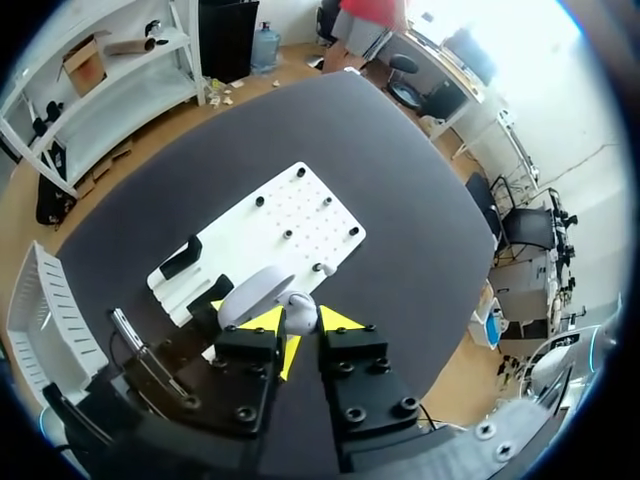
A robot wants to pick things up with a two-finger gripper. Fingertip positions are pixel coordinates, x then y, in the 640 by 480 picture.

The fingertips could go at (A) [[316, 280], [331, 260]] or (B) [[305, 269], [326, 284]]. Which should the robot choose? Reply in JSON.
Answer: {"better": "A", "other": "slips"}

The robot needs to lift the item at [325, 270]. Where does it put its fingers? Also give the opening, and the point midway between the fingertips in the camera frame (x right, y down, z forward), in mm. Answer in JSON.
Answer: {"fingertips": [[315, 279], [328, 258]], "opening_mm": 35, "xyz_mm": [20, 49, 285]}

